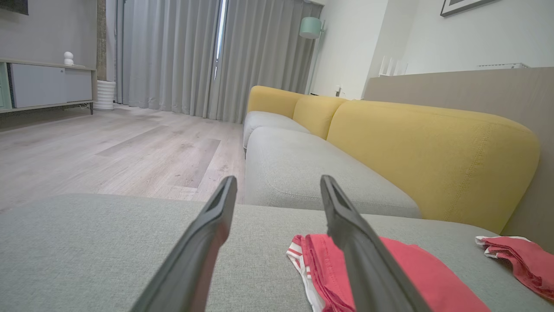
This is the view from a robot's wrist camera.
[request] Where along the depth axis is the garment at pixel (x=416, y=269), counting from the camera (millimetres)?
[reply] Its depth is about 251 mm.
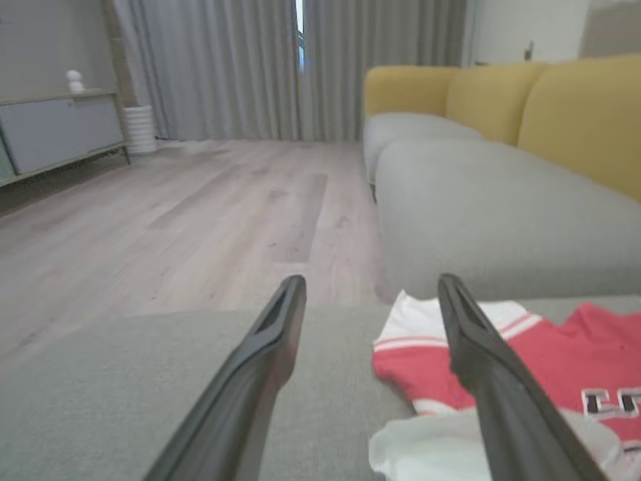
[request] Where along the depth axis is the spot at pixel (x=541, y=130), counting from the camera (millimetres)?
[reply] Its depth is about 1200 mm.
